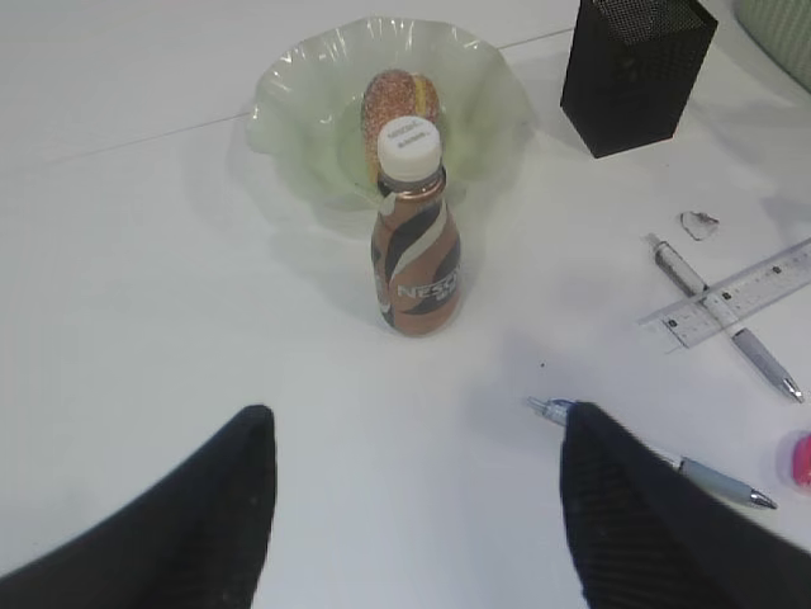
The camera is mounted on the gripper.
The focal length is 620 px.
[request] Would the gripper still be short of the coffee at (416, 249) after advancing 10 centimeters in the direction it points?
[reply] Yes
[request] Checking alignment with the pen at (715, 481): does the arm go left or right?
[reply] Right
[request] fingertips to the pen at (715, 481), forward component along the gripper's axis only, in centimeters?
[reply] About 20.2 centimeters
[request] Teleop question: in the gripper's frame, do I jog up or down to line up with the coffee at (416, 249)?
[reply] Down
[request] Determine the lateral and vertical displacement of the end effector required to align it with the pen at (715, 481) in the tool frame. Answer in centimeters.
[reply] Right 17.7 centimeters, down 16.7 centimeters
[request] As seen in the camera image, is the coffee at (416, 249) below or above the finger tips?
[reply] Above
